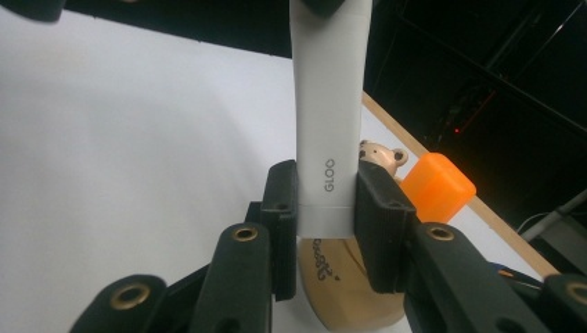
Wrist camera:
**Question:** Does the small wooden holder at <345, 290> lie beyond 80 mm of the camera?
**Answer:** yep

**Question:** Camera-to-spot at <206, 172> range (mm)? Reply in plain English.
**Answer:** I'd estimate 249 mm.

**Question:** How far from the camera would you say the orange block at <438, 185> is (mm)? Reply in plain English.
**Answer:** Roughly 126 mm from the viewpoint.

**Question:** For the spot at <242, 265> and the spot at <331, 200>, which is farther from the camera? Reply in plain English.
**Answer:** That's the spot at <331, 200>.

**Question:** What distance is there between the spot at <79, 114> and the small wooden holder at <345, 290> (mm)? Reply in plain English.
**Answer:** That's roughly 240 mm.

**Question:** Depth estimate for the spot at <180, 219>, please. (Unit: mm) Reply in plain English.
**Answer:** 204 mm from the camera.

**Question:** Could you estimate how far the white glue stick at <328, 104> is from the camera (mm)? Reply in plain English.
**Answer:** I'd estimate 85 mm.

